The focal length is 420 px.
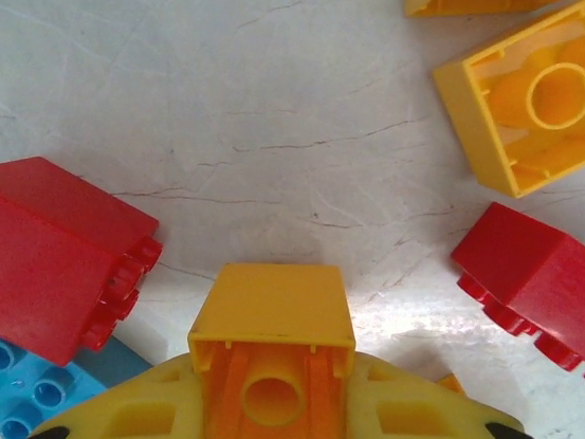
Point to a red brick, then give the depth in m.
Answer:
(39, 254), 0.085 m

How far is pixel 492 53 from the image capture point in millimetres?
84

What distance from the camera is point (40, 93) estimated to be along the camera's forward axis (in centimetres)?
10.8

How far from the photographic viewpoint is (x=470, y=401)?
0.070 m

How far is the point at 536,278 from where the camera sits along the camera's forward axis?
0.087m

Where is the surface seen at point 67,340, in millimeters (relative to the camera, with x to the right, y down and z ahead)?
(-51, 27, 91)

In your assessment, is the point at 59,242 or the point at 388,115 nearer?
the point at 59,242

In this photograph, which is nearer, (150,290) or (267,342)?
(267,342)

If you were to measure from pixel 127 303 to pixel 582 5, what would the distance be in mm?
119

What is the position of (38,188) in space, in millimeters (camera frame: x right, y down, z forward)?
(-60, -7, 94)

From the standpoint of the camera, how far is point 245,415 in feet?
0.268

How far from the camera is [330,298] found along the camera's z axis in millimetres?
91

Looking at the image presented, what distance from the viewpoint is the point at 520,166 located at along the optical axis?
9.4 cm

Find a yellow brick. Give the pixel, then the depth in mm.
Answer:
(272,333), 75 mm

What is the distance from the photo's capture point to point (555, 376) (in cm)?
12.9

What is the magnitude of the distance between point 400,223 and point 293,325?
0.171 ft

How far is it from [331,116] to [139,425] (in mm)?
83

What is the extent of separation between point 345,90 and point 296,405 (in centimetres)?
7.6

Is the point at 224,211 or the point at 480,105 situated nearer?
the point at 480,105
